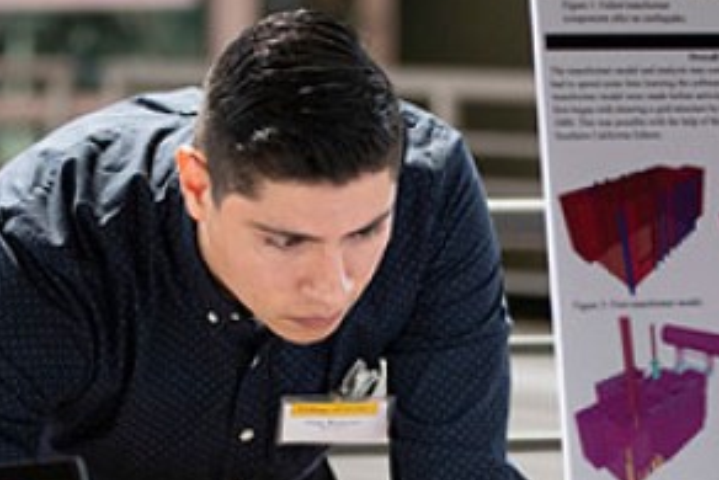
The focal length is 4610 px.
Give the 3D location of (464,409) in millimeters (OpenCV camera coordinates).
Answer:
(106, 172, 4665)

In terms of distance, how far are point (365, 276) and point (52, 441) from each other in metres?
0.70

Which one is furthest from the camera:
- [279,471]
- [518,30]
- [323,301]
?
[518,30]

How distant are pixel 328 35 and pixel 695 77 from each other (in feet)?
1.14

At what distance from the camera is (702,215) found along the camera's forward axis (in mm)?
4127

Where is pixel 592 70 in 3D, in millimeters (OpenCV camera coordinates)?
(207, -151, 4110)

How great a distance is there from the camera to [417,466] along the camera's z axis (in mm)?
4697

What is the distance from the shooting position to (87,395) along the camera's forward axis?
4.52 m

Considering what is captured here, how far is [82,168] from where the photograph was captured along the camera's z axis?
14.7ft

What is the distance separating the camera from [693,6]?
416 centimetres

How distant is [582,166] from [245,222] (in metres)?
0.31

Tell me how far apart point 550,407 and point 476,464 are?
7.33m

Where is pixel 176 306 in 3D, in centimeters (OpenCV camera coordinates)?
(-18, 6, 448)

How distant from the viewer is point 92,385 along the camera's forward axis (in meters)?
4.50

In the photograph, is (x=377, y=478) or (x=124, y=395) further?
(x=377, y=478)

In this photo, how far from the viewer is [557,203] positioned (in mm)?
4052

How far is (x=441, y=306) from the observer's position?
4621 millimetres

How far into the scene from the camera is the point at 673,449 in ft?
13.4

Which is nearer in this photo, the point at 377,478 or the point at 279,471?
the point at 279,471

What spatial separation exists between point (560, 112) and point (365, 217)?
0.73 ft

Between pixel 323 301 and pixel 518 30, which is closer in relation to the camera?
pixel 323 301

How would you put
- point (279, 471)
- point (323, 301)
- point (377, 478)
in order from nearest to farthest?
point (323, 301) < point (279, 471) < point (377, 478)

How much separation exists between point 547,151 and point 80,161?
0.61 m
